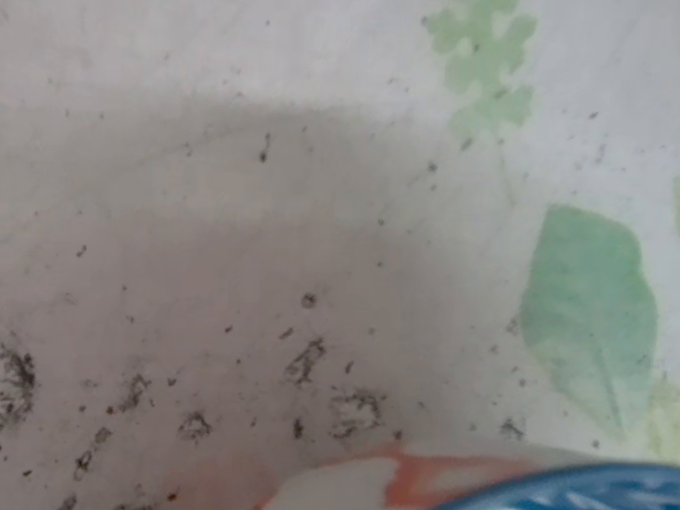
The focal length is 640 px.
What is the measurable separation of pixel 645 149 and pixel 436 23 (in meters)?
0.05

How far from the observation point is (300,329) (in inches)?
4.93

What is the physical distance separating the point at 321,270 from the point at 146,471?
48mm

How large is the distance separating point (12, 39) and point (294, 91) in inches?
1.90

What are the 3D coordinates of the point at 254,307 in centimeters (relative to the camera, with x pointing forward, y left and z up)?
(12.0, 1.6, -0.9)

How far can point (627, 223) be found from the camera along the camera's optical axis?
0.521 ft

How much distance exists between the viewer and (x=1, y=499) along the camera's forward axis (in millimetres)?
100

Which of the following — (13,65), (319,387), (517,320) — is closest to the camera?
(13,65)

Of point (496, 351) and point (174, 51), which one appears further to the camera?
point (496, 351)

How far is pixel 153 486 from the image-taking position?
4.51 inches

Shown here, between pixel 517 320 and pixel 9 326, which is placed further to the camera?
pixel 517 320

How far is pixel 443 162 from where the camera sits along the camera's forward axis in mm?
135

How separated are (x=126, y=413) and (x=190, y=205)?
0.04 m

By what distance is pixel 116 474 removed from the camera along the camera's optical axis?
0.11 metres

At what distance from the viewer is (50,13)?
9.6cm

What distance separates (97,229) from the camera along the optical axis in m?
0.10

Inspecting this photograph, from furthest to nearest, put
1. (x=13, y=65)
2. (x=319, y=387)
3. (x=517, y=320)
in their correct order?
1. (x=517, y=320)
2. (x=319, y=387)
3. (x=13, y=65)

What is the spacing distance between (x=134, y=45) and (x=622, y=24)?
0.311 ft

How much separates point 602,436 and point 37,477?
12.4 centimetres

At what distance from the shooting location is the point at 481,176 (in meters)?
0.14

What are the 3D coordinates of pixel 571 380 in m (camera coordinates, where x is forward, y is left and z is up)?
(0.159, -0.046, -0.026)

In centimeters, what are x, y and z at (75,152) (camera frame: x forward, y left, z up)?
(10.0, 4.3, 1.6)
